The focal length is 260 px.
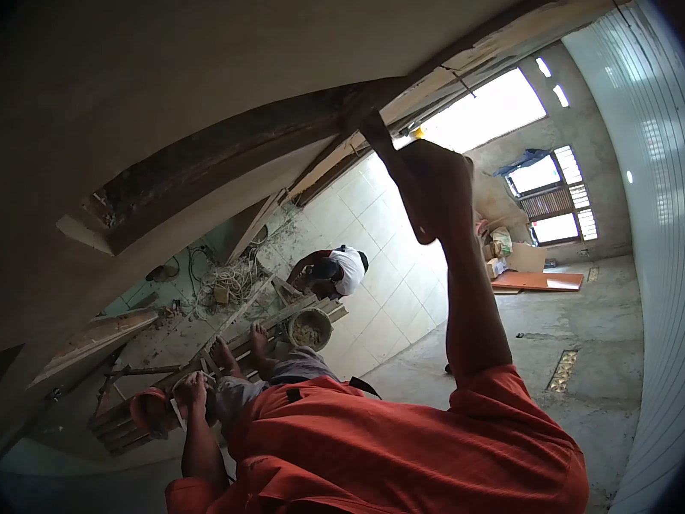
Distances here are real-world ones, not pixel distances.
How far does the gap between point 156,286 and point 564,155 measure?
4533 mm

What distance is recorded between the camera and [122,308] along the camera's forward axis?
1.59m

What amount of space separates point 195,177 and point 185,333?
2150 millimetres

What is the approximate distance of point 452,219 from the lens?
26.3 centimetres

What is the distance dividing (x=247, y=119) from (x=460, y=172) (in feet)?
0.80

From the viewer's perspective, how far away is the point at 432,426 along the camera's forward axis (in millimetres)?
230

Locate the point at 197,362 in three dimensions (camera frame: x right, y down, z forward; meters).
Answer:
(-0.700, 0.511, 1.061)

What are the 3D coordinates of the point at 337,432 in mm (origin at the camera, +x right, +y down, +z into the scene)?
(-4, 203, 258)

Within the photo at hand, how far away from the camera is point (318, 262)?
2.14 m

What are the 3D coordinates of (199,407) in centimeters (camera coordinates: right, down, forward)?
(-34.4, 36.6, 49.2)

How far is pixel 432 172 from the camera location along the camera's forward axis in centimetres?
26.1

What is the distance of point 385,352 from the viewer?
2846mm

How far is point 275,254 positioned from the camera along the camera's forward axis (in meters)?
2.41

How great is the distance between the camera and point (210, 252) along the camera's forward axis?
201.6 cm

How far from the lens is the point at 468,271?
27.9cm
